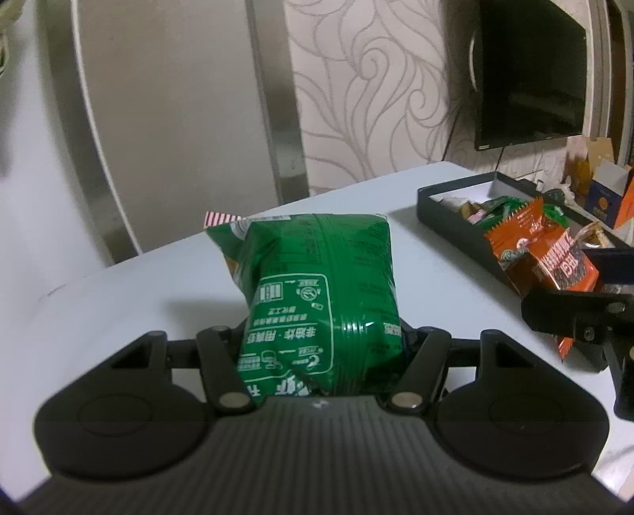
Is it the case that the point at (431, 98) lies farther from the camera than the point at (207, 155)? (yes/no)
yes
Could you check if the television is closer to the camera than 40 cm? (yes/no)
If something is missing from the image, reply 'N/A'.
no
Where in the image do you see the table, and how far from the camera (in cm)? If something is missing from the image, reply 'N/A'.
(119, 301), 29 cm
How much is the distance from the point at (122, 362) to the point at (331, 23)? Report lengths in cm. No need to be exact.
56 cm
